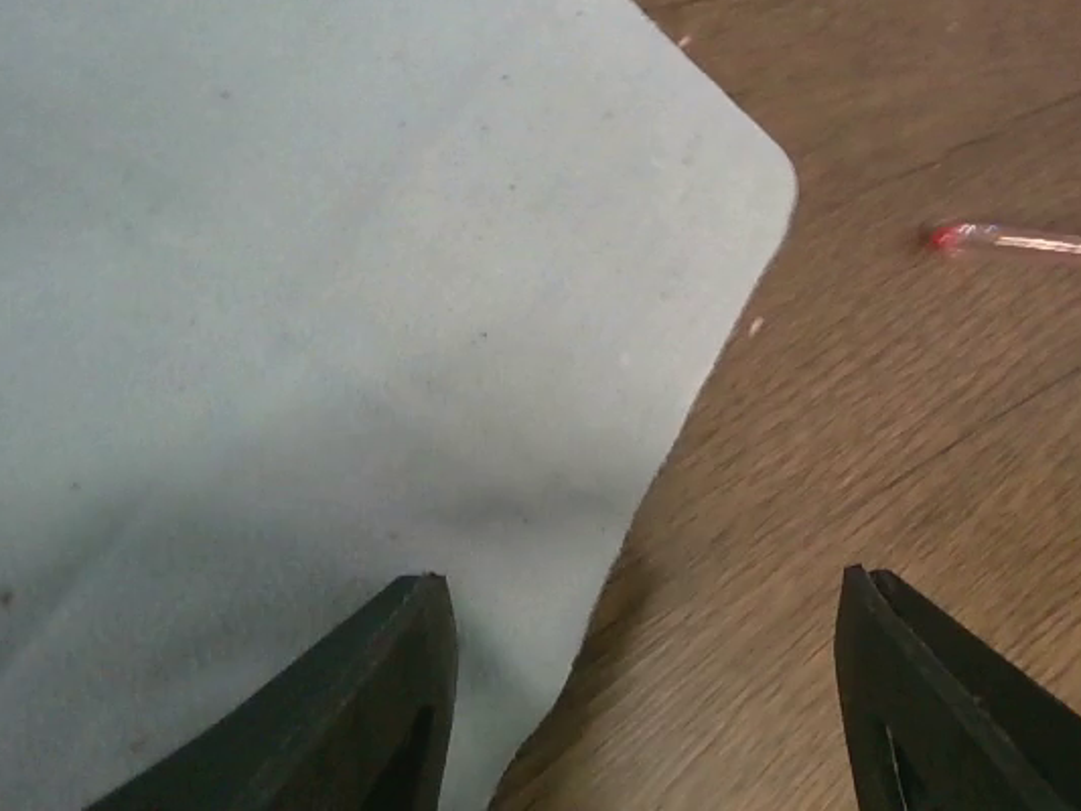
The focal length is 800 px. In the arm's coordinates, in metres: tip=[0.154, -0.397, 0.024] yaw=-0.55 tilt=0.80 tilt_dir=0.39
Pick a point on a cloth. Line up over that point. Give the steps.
Cloth: at (382, 238)
Going straight down, the gripper lands at: (584, 603)
Gap right in the picture ≈ -0.030 m
Gap up in the picture ≈ 0.047 m
Picture right, in the arm's axes = (cos(yaw), sin(yaw)) = (cos(-0.55), sin(-0.55)) = (0.853, -0.523)
Picture up, in the arm's axes = (-sin(yaw), cos(yaw)) = (0.523, 0.853)
Move = gap right × picture right + gap up × picture up = -0.030 × (0.853, -0.523) + 0.047 × (0.523, 0.853) = (-0.001, 0.056) m
New position = tip + move = (0.154, -0.397) + (-0.001, 0.056) = (0.153, -0.341) m
Distance to move = √((-0.001)² + 0.056²) = 0.056 m
Lined up before moving (within 0.02 m)? 0.056 ≥ 0.02, so no
